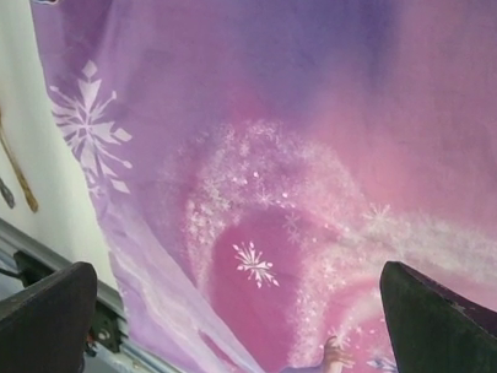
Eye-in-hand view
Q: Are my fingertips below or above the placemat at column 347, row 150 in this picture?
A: Below.
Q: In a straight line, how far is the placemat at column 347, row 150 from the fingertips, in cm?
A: Around 13.7cm.
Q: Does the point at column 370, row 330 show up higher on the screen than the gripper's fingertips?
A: No.
